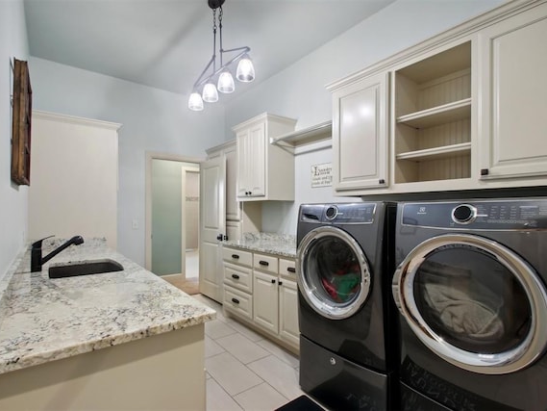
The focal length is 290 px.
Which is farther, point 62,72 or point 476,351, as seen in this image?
point 62,72

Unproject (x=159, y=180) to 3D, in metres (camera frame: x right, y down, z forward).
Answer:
(-2.07, -0.45, 5.17)

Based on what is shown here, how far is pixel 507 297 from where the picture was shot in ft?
3.81

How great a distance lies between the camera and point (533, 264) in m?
1.07

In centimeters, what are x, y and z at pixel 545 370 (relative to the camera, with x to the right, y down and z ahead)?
(98, 59, 105)

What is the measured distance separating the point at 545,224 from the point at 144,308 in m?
1.48

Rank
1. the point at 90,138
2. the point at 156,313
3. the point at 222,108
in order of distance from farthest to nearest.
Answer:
the point at 222,108 > the point at 90,138 > the point at 156,313

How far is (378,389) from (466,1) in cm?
253

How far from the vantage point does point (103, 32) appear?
8.87 feet

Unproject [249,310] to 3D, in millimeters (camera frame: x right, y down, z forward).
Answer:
(-244, 1057, 2900)

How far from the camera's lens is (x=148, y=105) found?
12.8 feet

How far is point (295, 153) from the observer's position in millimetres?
3228

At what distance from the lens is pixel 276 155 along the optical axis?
3.12 metres

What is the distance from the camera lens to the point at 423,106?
2.16 meters

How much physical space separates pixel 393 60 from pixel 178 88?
295 centimetres

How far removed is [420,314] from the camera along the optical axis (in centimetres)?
138

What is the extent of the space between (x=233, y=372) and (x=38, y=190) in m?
2.40

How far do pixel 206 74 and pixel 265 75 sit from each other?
0.75 meters

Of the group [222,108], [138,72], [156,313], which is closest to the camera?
[156,313]

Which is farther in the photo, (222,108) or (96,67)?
(222,108)

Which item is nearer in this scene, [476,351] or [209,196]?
[476,351]

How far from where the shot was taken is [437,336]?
133 centimetres

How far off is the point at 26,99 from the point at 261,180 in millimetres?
1992
